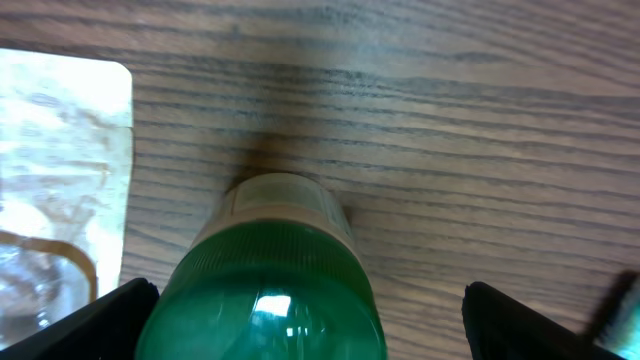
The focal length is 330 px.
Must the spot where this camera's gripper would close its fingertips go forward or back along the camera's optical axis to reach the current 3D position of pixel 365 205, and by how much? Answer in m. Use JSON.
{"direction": "forward", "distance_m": 0.068}

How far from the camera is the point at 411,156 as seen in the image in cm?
15.7

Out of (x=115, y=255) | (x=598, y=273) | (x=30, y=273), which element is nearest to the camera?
(x=30, y=273)

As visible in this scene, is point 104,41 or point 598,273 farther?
point 598,273

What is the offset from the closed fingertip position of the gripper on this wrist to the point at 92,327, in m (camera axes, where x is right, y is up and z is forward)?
(-0.048, 0.003, -0.026)

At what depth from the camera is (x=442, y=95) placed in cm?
15.0

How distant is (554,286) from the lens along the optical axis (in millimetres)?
182

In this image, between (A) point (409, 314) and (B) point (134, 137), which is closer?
(B) point (134, 137)

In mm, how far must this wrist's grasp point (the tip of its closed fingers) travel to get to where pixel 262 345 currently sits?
28

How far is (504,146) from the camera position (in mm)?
158

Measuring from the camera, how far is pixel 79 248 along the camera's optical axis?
148 mm

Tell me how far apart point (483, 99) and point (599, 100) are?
0.190ft

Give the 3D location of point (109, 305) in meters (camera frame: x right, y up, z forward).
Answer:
(-0.049, -0.030, 0.076)

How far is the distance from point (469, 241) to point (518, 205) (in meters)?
0.031

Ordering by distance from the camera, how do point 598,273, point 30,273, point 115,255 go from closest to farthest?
point 30,273, point 115,255, point 598,273

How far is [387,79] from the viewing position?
0.147 meters

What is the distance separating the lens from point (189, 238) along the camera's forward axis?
162 mm

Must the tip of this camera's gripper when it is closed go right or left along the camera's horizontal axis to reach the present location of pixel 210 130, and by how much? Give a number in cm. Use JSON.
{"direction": "left", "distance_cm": 4.9}

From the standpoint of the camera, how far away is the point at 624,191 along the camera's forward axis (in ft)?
0.553

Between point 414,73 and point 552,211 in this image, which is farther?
point 552,211

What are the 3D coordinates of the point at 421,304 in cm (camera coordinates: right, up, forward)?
(5.8, -7.0, 18.0)

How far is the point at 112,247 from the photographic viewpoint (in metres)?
0.158

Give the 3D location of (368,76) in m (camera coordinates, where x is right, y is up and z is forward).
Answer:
(0.023, 0.046, 0.146)

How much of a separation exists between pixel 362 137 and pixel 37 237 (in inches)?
5.67

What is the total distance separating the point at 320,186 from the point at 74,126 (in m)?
0.107

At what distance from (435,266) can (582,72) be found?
0.384 feet

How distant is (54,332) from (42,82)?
11.0 cm
